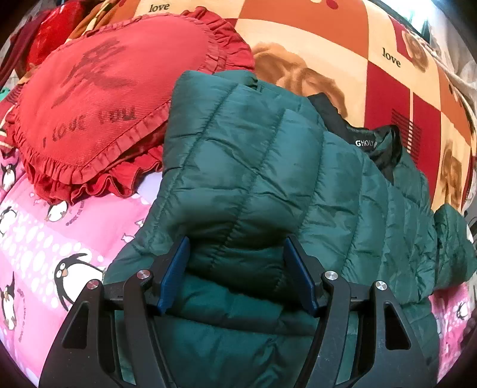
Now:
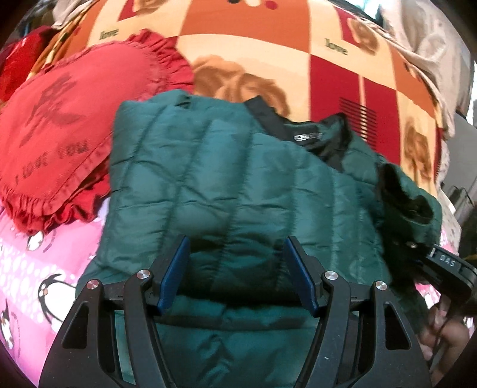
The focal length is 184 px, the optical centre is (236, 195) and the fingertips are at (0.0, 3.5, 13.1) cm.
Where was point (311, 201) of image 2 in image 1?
[372, 210]
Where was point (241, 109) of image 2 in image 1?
[306, 103]
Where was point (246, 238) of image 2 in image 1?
[314, 239]
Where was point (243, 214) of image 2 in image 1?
[316, 213]
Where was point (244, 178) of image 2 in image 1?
[319, 177]
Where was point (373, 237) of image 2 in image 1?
[409, 253]
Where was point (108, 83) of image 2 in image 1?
[163, 52]
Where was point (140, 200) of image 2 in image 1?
[208, 183]
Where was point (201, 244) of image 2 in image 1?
[270, 240]
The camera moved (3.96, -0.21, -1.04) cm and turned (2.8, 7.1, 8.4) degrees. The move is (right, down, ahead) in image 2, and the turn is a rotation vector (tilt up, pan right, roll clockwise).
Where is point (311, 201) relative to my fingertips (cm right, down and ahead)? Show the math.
Match in image 1: (372, 210)
Lens distortion: too large to triangulate
Estimated depth ≈ 15.9 cm
Right of the camera ≈ 6.9 cm
Down from the camera ≈ 0.6 cm
From the fingertips = (right, down, depth) - fingertips = (6.9, 0.6, 15.9) - (0.0, 3.5, 13.1) = (6.9, -2.9, 2.8) cm
If I closed now, would that point be between the fingertips? no
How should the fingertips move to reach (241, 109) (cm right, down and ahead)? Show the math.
Match in image 1: (306, 103)
Lens distortion: too large to triangulate
Estimated depth ≈ 22.1 cm
Right of the camera ≈ 0.7 cm
Down from the camera ≈ -11.2 cm
From the fingertips = (right, down, depth) - fingertips = (0.7, -11.2, 22.1) - (0.0, 3.5, 13.1) = (0.7, -14.7, 9.0) cm
If I closed now, would that point be between the fingertips? no
